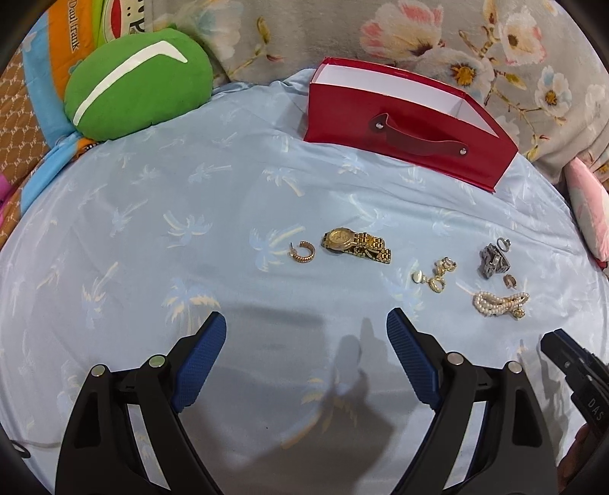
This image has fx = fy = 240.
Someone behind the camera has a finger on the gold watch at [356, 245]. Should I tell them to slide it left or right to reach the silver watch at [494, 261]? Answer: Right.
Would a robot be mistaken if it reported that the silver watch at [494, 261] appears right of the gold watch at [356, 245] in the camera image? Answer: No.
